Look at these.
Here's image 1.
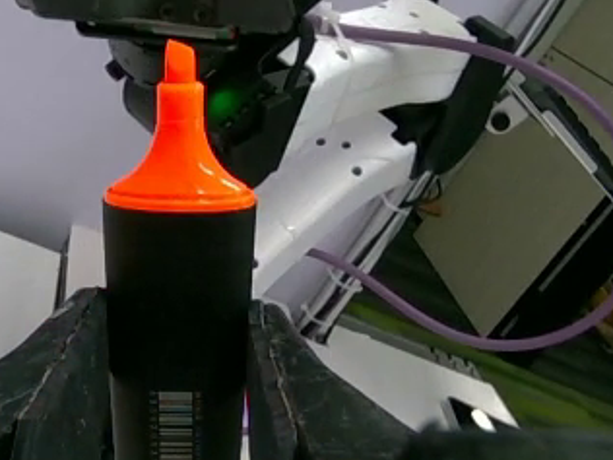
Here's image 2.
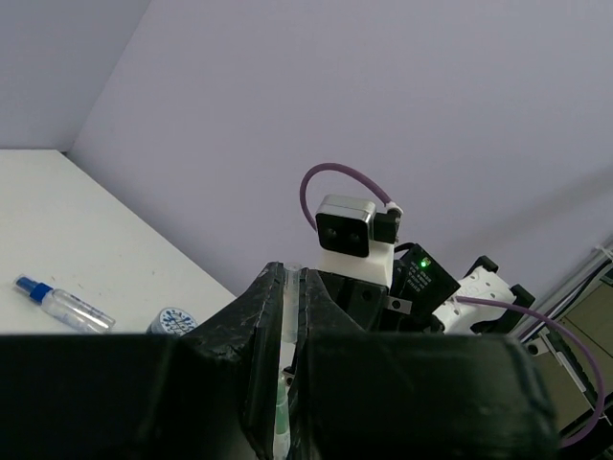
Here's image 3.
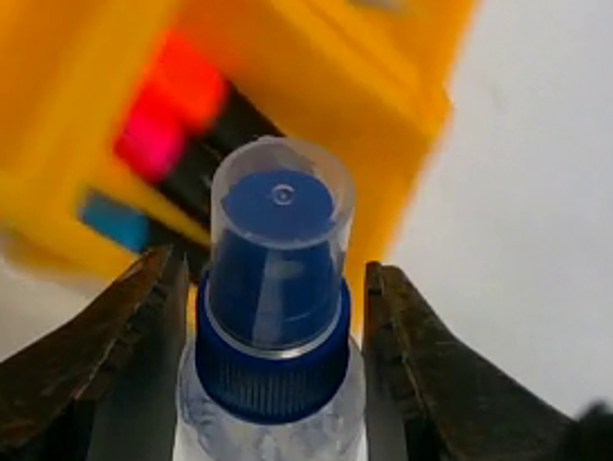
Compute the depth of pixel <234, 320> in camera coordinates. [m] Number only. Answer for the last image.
0.13
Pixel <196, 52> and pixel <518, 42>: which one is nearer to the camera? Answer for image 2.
pixel <518, 42>
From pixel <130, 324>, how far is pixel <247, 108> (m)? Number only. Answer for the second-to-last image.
0.47
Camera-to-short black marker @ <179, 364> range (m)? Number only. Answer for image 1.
0.14
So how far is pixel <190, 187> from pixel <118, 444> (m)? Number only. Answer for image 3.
0.26
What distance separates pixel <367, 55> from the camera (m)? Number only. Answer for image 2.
0.71
